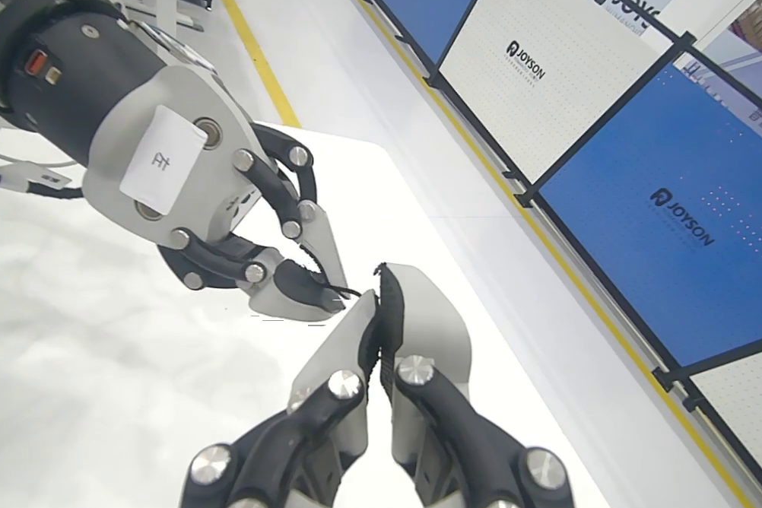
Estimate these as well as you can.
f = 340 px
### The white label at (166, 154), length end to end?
3.9 cm

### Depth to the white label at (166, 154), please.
13.8 cm

